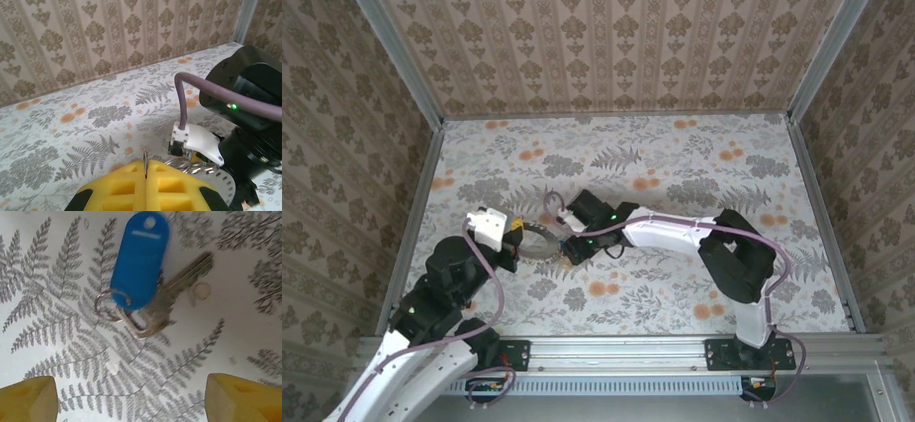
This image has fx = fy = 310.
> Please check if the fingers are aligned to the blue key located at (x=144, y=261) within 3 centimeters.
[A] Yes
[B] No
A
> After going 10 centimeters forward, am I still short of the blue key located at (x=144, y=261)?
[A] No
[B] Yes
A
